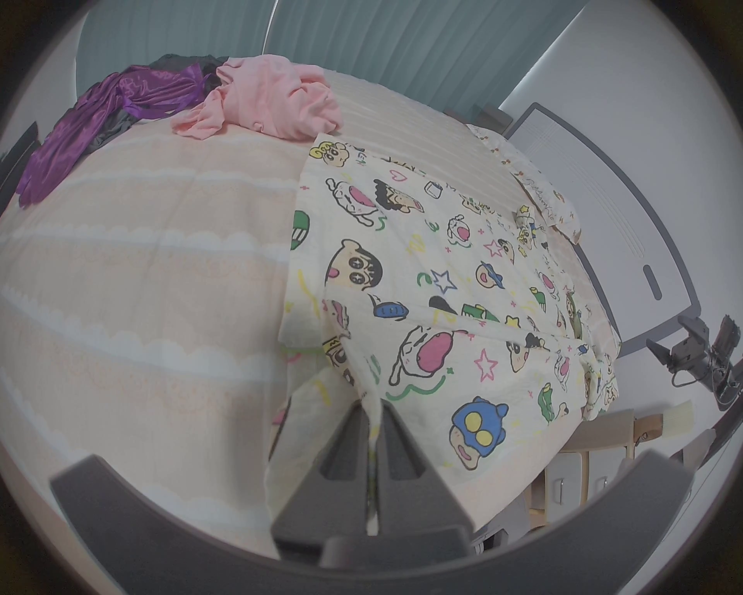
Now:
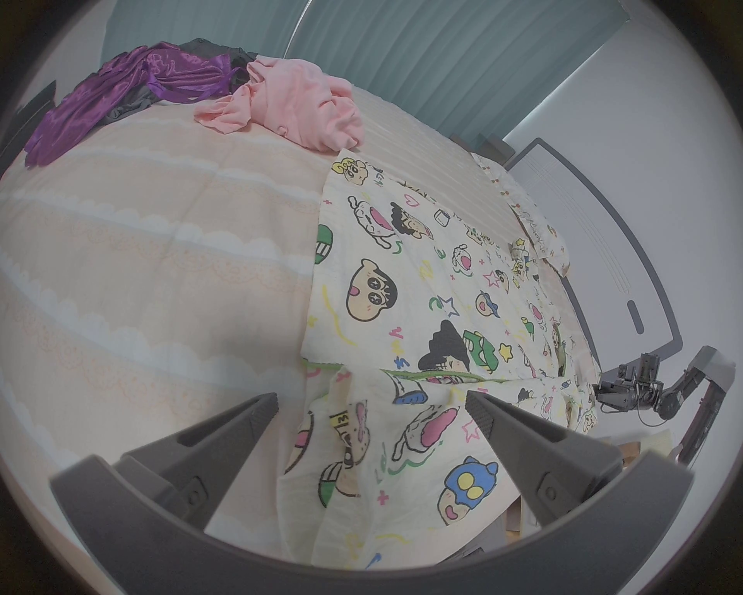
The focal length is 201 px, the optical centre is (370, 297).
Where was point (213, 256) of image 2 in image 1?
[195, 256]
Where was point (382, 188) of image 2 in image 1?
[364, 166]
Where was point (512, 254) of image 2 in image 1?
[516, 222]
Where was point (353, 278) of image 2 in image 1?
[332, 260]
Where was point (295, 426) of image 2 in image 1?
[276, 409]
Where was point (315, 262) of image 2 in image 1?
[291, 248]
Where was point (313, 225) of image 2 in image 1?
[290, 212]
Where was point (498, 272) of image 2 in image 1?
[501, 241]
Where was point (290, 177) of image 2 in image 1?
[266, 170]
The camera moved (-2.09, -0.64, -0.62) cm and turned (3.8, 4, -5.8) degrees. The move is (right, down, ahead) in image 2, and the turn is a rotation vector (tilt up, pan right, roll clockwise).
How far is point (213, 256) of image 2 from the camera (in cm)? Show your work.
In image 1: (195, 256)
Lens distortion: too large to triangulate
Estimated depth ≈ 10.3 cm
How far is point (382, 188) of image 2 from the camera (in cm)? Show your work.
In image 1: (364, 166)
Lens distortion: too large to triangulate
Estimated depth ≈ 22.4 cm
